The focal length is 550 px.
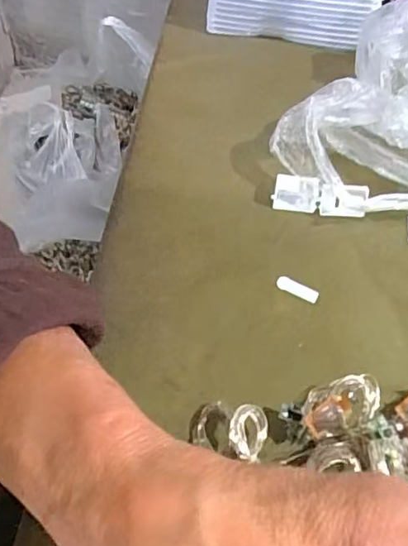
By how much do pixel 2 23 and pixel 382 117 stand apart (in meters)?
1.268

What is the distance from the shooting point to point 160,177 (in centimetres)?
33.4

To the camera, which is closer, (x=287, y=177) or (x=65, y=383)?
(x=65, y=383)

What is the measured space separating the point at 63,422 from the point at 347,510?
0.090 metres

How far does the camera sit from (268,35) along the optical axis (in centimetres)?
41.9

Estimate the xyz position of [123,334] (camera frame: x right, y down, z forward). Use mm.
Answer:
(-38, 29, 275)

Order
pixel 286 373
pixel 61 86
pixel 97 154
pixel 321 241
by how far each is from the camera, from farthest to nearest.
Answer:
1. pixel 61 86
2. pixel 97 154
3. pixel 321 241
4. pixel 286 373

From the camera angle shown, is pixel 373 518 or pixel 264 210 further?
pixel 264 210

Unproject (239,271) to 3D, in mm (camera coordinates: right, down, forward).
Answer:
(20, -1, 297)

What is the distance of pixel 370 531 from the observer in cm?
13.7

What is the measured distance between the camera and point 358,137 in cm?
32.9

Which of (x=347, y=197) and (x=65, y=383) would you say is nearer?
(x=65, y=383)

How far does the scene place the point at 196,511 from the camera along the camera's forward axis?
0.139 metres

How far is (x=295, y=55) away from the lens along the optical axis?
0.410m

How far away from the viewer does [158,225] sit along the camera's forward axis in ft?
1.028

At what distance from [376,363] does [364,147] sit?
0.454ft

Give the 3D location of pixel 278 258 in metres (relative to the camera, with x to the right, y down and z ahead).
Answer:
(0.042, -0.008, 0.303)

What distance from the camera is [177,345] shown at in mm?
272

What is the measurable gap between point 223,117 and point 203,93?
0.100ft

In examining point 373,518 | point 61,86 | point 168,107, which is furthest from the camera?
point 61,86

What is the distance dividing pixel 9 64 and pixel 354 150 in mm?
1342

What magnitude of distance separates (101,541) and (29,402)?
5.9 centimetres

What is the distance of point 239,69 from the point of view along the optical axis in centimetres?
40.8
